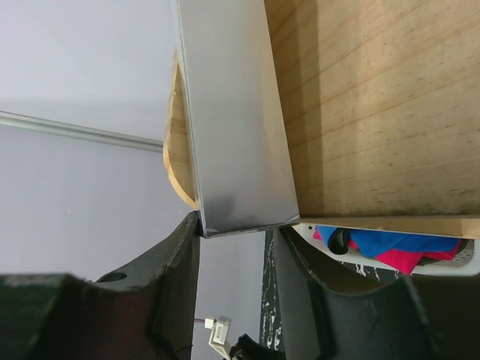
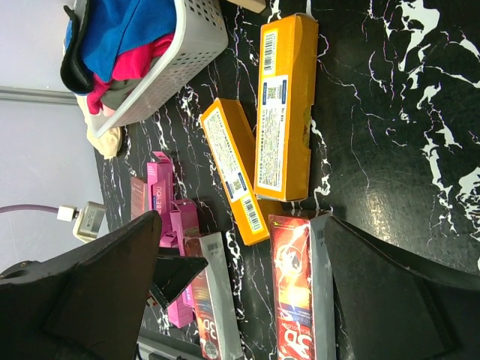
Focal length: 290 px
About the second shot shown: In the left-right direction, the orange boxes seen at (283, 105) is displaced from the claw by 4.4 cm right.
